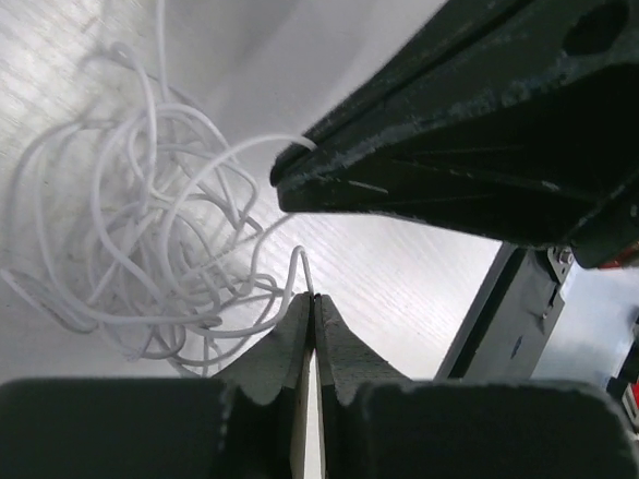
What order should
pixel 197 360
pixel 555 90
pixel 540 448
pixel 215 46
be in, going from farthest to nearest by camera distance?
pixel 197 360, pixel 215 46, pixel 555 90, pixel 540 448

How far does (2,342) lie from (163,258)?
46mm

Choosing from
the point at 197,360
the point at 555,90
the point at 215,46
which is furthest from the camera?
the point at 197,360

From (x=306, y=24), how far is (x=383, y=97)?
65 mm

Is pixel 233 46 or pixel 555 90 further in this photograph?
pixel 233 46

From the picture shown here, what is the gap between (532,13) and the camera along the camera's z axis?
81 mm

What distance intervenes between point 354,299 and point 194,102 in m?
0.118

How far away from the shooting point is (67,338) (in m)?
0.122

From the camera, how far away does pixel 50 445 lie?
30mm

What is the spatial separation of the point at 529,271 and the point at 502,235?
0.250 meters

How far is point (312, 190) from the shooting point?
115 millimetres

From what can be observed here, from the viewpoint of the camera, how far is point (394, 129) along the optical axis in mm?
97

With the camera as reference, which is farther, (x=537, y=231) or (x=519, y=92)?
(x=537, y=231)

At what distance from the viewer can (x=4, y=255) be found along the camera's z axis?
0.107 meters

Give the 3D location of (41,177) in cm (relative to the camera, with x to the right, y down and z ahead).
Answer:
(-7.1, -1.6, 10.8)

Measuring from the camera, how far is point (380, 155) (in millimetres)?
102

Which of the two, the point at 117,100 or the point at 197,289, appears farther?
the point at 197,289

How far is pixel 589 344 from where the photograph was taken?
0.535 metres

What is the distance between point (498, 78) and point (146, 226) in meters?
0.101

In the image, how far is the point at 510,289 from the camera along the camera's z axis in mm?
330

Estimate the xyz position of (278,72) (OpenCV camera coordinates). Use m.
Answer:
(-0.014, -0.057, 0.147)

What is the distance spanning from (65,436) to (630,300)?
776 mm

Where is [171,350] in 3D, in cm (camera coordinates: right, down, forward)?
(-5.0, 3.7, 14.2)
